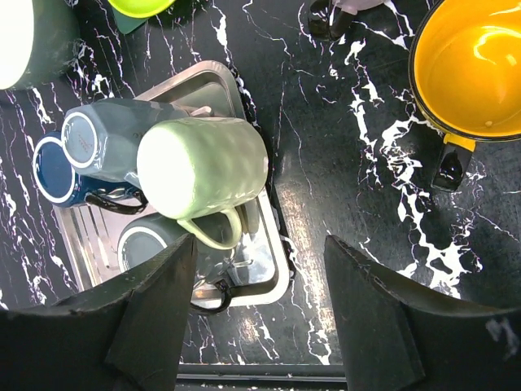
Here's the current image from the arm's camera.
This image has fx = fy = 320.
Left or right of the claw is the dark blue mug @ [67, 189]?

Left

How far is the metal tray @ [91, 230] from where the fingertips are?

39.4 centimetres

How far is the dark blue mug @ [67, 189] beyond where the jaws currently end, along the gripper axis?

14.0 centimetres

